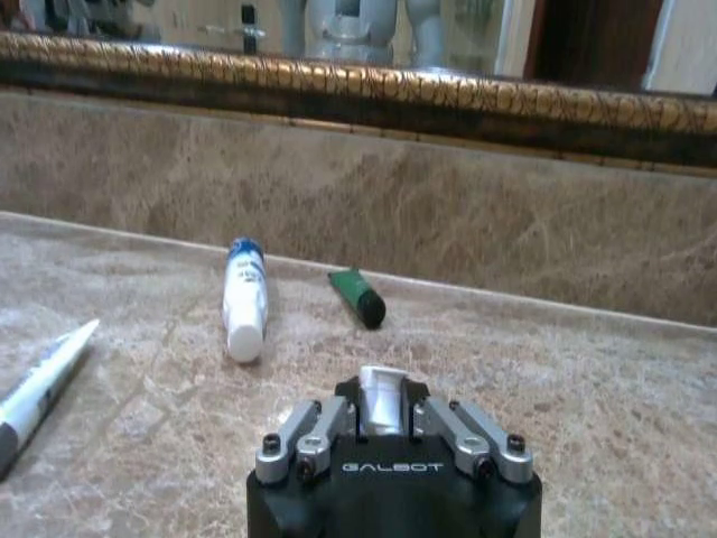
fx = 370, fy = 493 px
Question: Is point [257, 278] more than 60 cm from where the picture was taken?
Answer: Nope

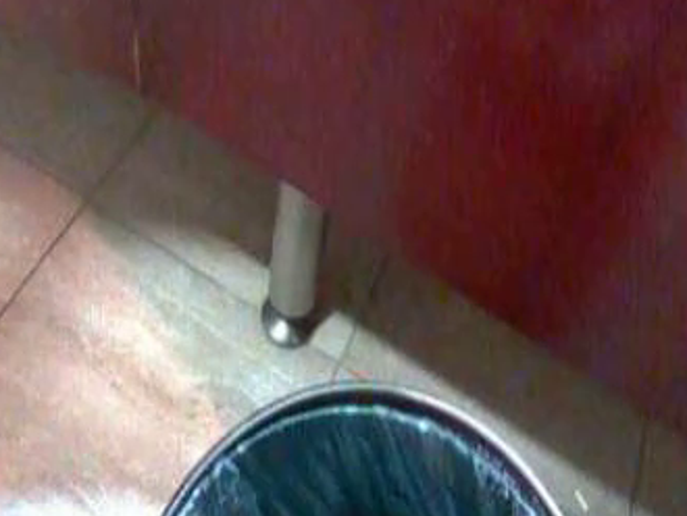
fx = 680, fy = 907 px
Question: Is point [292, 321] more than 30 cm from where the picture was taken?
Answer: Yep

